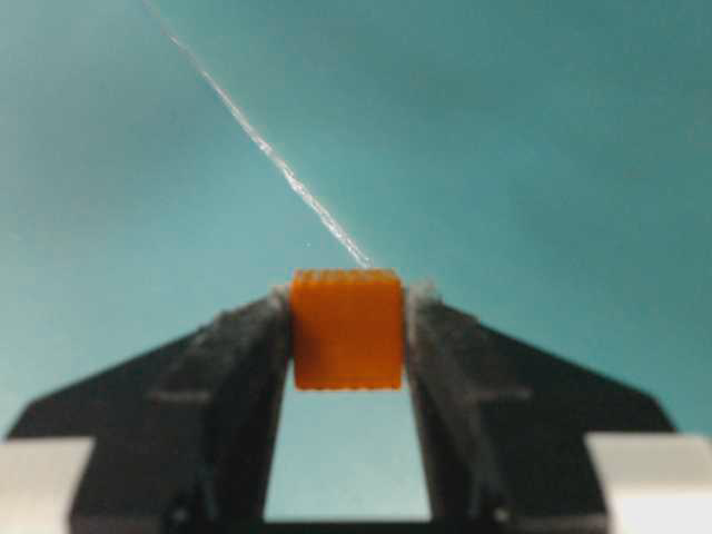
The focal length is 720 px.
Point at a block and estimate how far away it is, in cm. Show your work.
Position in the image: (346, 328)
Endpoints: (347, 270), (347, 391)
Size in pixels = 391 - 270 = 121 px
True size ≈ 2.6 cm
Depth = focal length × true size / size in pixels = 720 × 2.6 / 121 = 15.5 cm
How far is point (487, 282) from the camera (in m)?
0.362
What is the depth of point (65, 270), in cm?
35.3
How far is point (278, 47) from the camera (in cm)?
37.1
